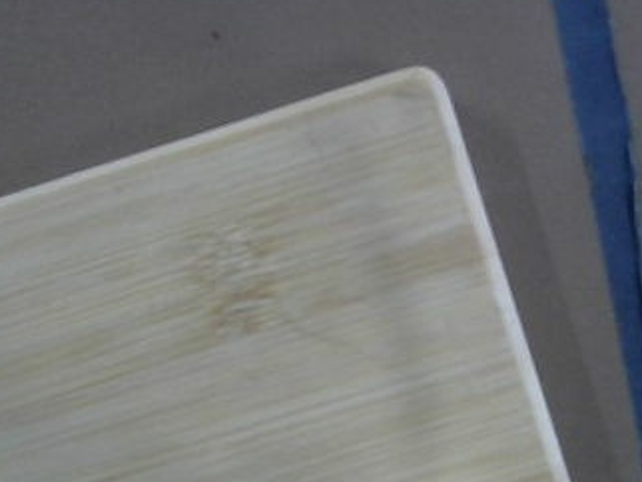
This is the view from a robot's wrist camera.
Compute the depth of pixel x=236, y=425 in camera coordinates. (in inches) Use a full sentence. From the lens, pixel x=236, y=425 is about 6.1 inches away.
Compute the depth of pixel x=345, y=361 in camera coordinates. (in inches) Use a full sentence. From the lens, pixel x=345, y=361 is about 6.1 inches away.
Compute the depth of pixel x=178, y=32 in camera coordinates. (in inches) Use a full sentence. From the lens, pixel x=178, y=32 is about 6.8 inches away.
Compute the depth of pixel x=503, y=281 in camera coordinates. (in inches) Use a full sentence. From the lens, pixel x=503, y=281 is about 6.1 inches away.
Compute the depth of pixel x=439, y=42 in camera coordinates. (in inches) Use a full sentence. From the lens, pixel x=439, y=42 is about 6.7 inches away.
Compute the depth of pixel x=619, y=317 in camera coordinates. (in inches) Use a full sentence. From the lens, pixel x=619, y=317 is about 6.6 inches away.
